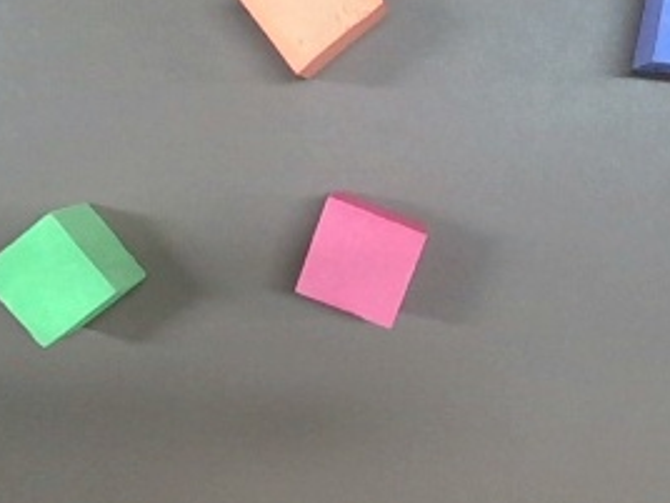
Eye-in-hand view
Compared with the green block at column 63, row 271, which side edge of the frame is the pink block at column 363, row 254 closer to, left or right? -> Right
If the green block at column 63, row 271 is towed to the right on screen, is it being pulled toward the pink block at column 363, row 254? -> Yes
